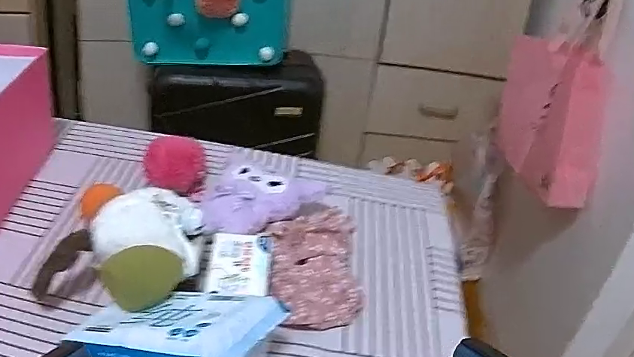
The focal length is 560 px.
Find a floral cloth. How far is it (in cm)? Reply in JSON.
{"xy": [320, 282], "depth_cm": 40.2}
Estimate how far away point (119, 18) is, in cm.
118.3
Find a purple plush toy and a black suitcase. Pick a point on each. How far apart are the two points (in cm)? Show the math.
Purple plush toy: pixel (259, 195), depth ≈ 46.5 cm
Black suitcase: pixel (236, 101), depth ≈ 107.0 cm
Difference across the image ≈ 21.6 cm
Depth difference = 107.0 − 46.5 = 60.5 cm
Distance = √(difference across the image² + depth difference²) = √(21.6² + 60.5²) = 64.2 cm
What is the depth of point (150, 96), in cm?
106.9
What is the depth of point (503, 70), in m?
1.25
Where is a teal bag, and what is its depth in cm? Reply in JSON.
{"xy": [210, 14], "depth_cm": 97.4}
